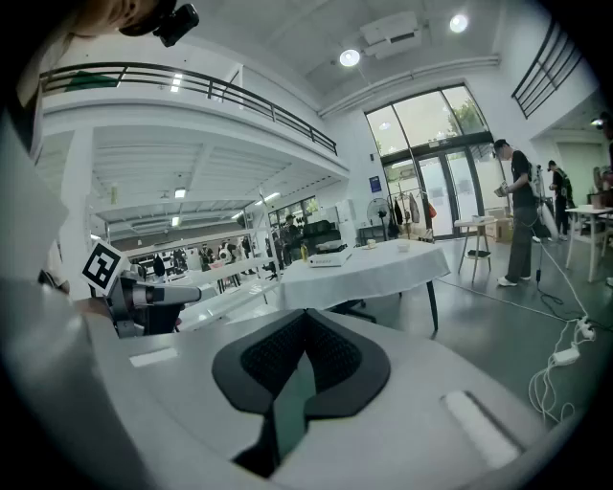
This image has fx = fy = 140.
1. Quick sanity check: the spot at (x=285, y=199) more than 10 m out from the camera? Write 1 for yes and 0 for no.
0
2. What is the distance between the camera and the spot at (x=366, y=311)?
1.47 m
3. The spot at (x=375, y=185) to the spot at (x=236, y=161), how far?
3.69 m
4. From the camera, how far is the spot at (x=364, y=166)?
3.97 m
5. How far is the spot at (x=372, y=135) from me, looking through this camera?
3.66 m
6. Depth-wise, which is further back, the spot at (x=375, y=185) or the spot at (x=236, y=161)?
The spot at (x=375, y=185)
